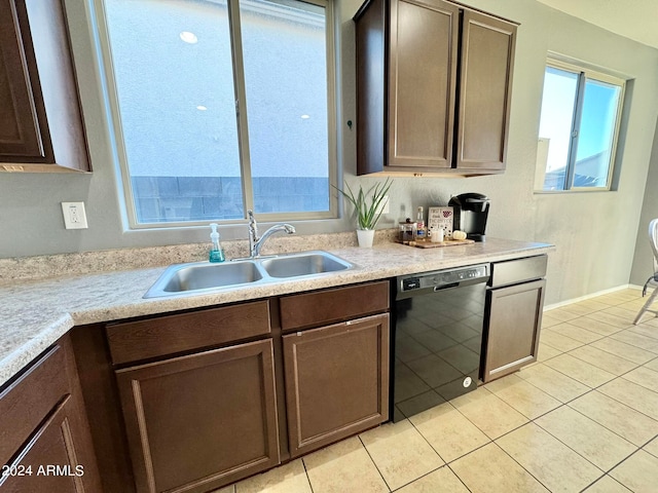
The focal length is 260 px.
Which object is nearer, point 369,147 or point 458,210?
point 369,147

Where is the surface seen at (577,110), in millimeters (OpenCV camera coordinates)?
(2483, -1362, 2639)

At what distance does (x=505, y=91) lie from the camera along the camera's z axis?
1.68m

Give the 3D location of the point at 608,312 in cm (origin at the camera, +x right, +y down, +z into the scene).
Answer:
(287, 68, 271)

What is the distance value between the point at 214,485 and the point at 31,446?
2.30 ft

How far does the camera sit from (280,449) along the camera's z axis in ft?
3.74

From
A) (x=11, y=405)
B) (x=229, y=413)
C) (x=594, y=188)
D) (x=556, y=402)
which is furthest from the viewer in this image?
(x=594, y=188)

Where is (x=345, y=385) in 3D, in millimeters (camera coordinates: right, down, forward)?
(79, 646, 1224)

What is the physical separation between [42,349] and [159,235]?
839 mm

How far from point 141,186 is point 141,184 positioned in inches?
0.4

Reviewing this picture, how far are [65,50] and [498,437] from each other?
2.69 metres

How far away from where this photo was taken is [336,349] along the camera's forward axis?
117 cm

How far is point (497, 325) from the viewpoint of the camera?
1559 millimetres

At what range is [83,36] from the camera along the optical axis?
118 centimetres

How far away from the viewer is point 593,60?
8.18ft

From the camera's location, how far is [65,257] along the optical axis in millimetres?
1242

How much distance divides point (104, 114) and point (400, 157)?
149 centimetres

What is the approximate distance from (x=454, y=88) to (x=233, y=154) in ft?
4.43

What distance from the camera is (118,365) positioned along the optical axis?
86cm

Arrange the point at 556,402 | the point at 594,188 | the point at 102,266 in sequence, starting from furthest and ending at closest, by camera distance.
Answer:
the point at 594,188
the point at 556,402
the point at 102,266

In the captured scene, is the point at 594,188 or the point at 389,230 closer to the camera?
the point at 389,230

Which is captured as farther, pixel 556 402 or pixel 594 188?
pixel 594 188

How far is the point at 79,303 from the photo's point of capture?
2.80 ft
